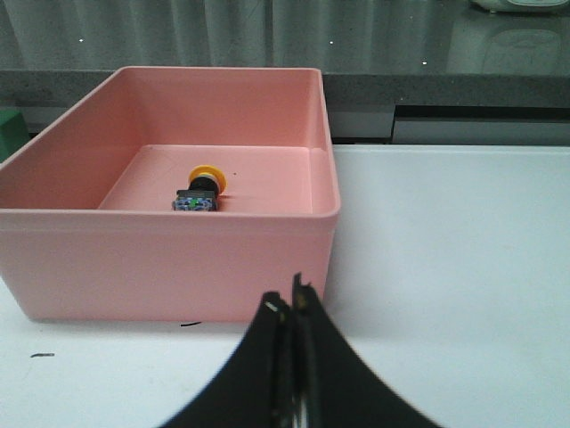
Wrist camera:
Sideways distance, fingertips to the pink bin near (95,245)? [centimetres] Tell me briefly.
12.2 centimetres to the left.

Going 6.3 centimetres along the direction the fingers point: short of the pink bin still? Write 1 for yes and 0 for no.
1

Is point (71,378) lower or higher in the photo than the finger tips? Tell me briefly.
In the photo, point (71,378) appears lower than the finger tips.

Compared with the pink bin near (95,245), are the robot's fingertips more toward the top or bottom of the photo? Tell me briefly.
The robot's fingertips are nearer the bottom of the photo than the pink bin near (95,245).

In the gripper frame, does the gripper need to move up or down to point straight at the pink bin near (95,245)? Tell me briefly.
Go down.

